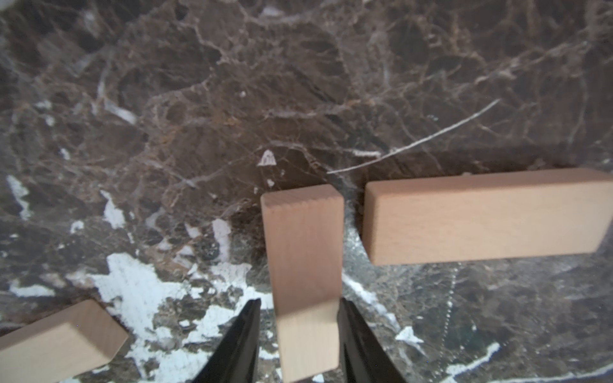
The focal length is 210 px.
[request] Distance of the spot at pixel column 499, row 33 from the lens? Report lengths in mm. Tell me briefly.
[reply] Somewhere near 70 mm.
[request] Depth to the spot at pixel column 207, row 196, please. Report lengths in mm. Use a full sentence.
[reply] The spot at pixel column 207, row 196 sits about 89 mm away.
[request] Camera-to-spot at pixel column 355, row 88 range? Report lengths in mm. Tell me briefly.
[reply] 75 mm, roughly.
